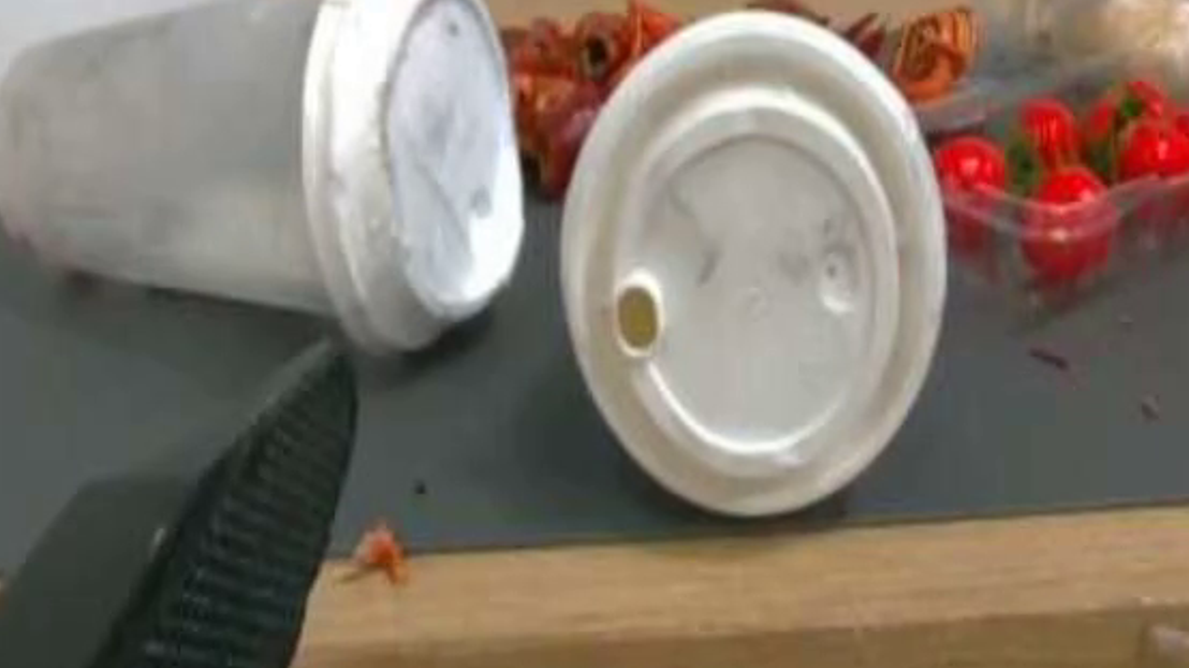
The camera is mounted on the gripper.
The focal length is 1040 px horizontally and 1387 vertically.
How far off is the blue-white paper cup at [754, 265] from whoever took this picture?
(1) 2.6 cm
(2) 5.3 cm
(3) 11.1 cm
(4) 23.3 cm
(4)
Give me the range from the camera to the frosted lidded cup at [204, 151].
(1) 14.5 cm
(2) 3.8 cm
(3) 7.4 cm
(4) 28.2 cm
(4)
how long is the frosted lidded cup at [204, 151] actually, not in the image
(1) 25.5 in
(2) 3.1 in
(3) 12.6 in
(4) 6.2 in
(4)
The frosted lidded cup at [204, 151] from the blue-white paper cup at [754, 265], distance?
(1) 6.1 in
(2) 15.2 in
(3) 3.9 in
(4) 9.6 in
(1)
